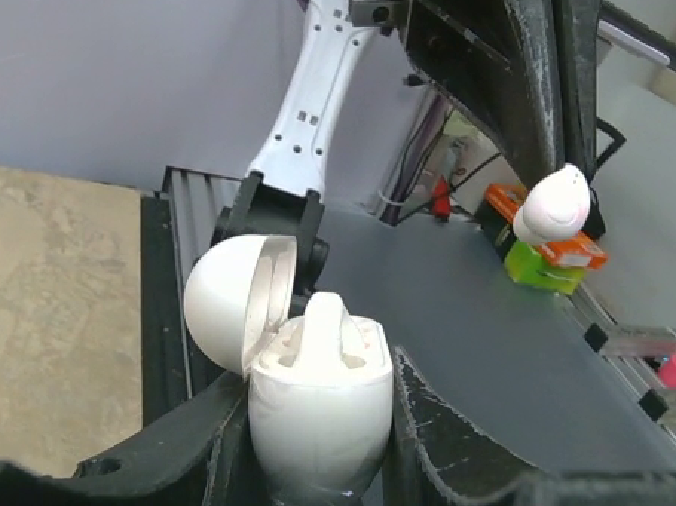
[request] Please tell me the depth of the surface at [349, 490] as seen from the camera. Tell me briefly.
[reply] 9.1 centimetres.
[request] How big is the depth gap between the surface at [541, 453] and the case at [318, 425]? Tell me briefly.
[reply] by 44.8 centimetres
[request] Is the surface at [598, 442] or the surface at [287, 380] the nearer one? Tell me briefly.
[reply] The surface at [287, 380] is nearer.
[request] Which one is closer to the lens, the surface at [546, 362] or the surface at [658, 113], in this image? Tell me briefly.
[reply] The closer one is the surface at [546, 362].
[request] What depth would a depth sensor at the camera report for the surface at [161, 238]? Tell me briefly.
[reply] About 63.0 centimetres from the camera.
